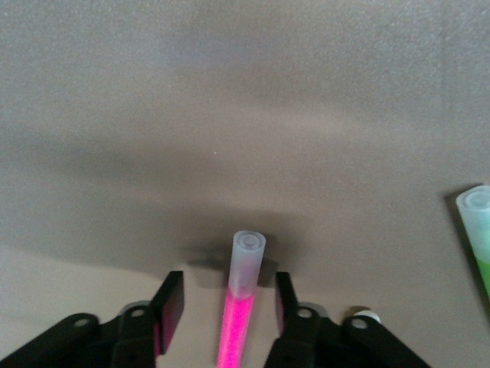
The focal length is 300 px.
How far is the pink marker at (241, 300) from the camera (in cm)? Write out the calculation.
Actual span ~ 1.6 cm
Edges: (225, 298), (254, 302)
Span in pixels = sqrt((254 - 225)**2 + (302 - 298)**2) = 29 px
Distance = focal length * actual span / span in pixels = 300 * 1.6 / 29 = 16.6 cm
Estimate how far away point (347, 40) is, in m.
0.10
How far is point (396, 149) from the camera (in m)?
0.12
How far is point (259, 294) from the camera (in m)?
0.17
